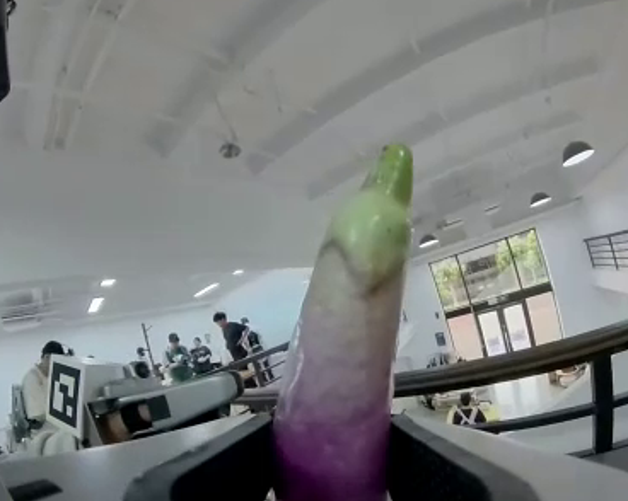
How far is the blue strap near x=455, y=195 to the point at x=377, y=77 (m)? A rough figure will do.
This image doesn't seem to have a blue strap in it.
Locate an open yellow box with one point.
I don't see the open yellow box anywhere in the frame.
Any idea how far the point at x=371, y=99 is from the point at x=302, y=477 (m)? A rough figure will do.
3.9 m
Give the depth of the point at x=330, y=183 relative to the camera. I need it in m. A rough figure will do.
4.9 m
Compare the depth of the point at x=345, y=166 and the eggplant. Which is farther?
the point at x=345, y=166
